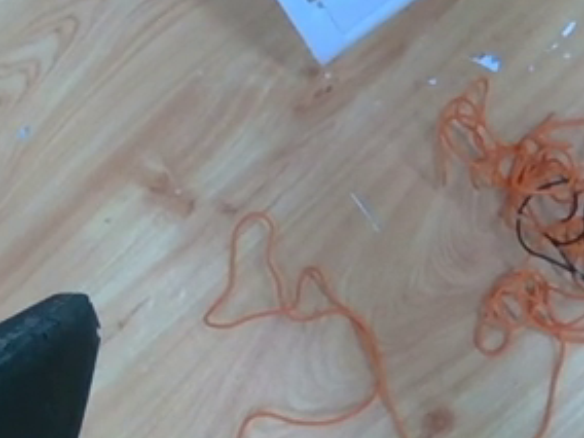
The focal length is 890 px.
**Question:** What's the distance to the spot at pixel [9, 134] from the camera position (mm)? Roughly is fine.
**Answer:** Looks like 454 millimetres.

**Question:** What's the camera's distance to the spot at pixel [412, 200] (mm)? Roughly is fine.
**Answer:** Around 424 millimetres.

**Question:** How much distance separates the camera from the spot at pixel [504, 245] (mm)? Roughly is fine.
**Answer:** It's 416 millimetres away.

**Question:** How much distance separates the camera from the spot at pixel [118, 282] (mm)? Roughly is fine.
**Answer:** About 440 millimetres from the camera.

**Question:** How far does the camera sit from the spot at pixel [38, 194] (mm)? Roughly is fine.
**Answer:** Approximately 449 millimetres.

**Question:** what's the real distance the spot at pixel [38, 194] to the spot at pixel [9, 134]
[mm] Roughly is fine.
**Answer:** It comes to 34 millimetres.

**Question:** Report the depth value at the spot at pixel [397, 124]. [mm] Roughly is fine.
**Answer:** About 428 millimetres.

